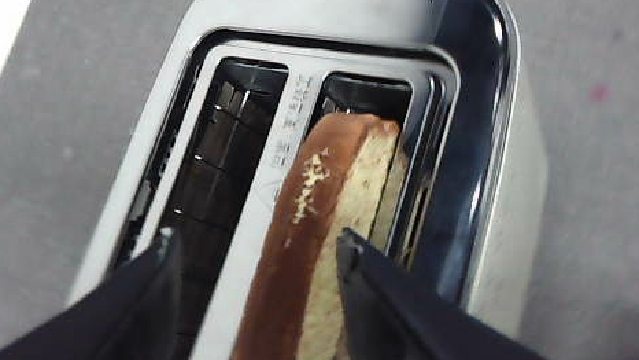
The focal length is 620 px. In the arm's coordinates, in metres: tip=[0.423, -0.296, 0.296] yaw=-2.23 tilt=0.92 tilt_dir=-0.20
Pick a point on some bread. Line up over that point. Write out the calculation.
Bread: pixel (321, 261)
Where the gripper would land: (512, 354)
Error right in the image ≈ -0.008 m
Error up in the image ≈ 0.008 m
Image right, in the arm's axes = (cos(yaw), sin(yaw)) = (cos(-2.23), sin(-2.23)) = (-0.612, -0.790)
Image up, in the arm's axes = (-sin(yaw), cos(yaw)) = (0.790, -0.612)
Move = error right · image right + error up · image up = -0.008 · (-0.612, -0.790) + 0.008 · (0.790, -0.612) = (0.011, 0.001) m
Target = tip + move = (0.423, -0.296) + (0.011, 0.001) = (0.434, -0.295) m
Length of the move = √(0.011² + 0.001²) = 0.011 m
Lined up already (within 0.02 m)? 0.011 < 0.02, so yes
